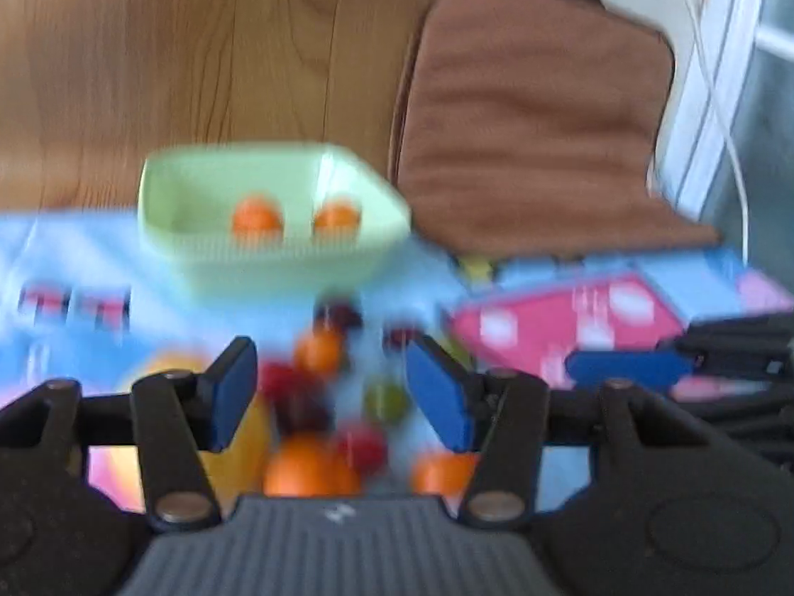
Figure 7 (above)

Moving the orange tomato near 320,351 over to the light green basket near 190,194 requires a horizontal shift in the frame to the left.
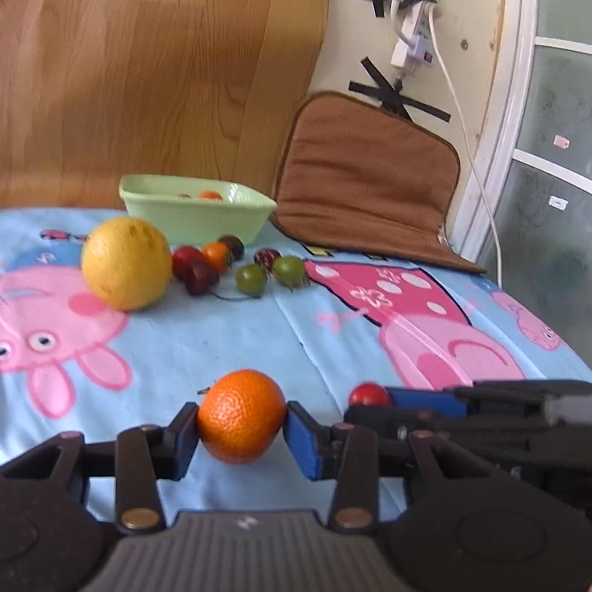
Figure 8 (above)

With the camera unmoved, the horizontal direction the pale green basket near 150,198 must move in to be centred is right.
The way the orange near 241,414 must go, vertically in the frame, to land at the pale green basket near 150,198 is up.
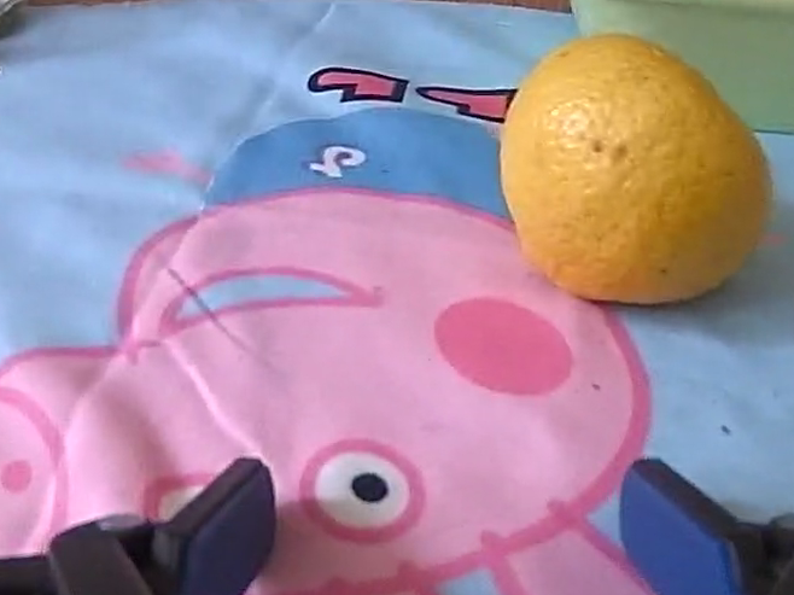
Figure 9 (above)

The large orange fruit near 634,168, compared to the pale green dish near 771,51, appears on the left side in the image.
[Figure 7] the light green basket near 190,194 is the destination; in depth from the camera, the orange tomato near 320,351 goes farther
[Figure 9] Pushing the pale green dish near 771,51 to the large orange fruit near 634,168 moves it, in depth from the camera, closer
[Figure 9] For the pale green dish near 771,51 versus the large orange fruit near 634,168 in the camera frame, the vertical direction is up.
